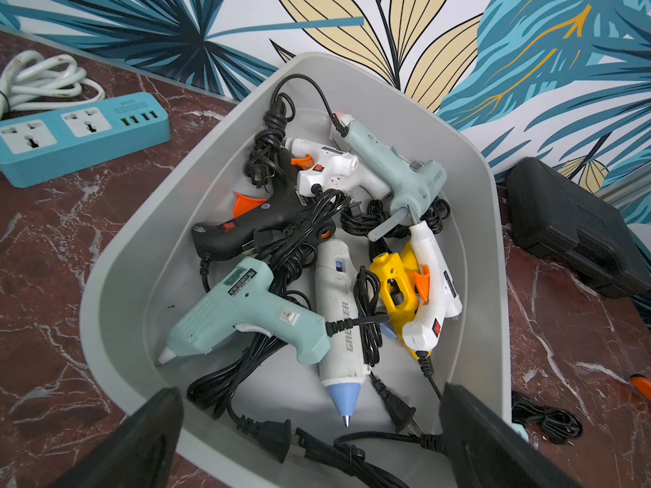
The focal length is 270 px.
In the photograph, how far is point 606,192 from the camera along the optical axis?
0.662 metres

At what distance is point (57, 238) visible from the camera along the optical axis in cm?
23.9

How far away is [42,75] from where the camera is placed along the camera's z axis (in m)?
0.277

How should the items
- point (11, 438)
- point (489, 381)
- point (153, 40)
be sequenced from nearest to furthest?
1. point (11, 438)
2. point (489, 381)
3. point (153, 40)

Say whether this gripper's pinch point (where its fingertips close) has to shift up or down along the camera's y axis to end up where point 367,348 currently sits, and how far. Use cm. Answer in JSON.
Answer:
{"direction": "down", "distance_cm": 5.0}

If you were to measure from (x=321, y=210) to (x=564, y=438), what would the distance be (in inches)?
14.87

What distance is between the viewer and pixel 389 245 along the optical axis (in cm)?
38.6

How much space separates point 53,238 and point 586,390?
2.218 ft

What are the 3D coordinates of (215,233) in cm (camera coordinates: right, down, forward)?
(-10.6, -0.9, 25.5)

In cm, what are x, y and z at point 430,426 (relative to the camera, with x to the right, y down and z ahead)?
(10.1, 16.6, 27.3)

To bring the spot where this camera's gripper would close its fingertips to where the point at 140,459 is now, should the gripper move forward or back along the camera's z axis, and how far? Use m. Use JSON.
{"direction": "back", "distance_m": 0.025}

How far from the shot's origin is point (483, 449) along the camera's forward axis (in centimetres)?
7.7

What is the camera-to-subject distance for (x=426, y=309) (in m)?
0.274

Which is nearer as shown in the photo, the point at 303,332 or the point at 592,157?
the point at 303,332

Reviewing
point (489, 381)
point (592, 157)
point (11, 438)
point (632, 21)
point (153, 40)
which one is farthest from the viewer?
point (592, 157)

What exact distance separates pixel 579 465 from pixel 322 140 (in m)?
0.519

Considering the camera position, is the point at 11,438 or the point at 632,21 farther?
the point at 632,21

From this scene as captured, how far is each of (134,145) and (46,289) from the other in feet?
0.545

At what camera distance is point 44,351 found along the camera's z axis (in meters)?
0.202

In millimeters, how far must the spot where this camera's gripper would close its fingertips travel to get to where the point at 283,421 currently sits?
174

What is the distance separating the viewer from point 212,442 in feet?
0.524

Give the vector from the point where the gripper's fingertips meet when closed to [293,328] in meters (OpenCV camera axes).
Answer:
(-0.019, 0.008, 0.106)

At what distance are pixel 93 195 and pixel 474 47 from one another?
525 millimetres

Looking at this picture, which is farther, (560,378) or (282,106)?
(560,378)

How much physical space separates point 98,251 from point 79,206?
0.171ft

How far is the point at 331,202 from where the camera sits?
27.5cm

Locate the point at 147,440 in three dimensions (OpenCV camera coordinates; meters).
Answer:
(-0.050, 0.051, 0.073)
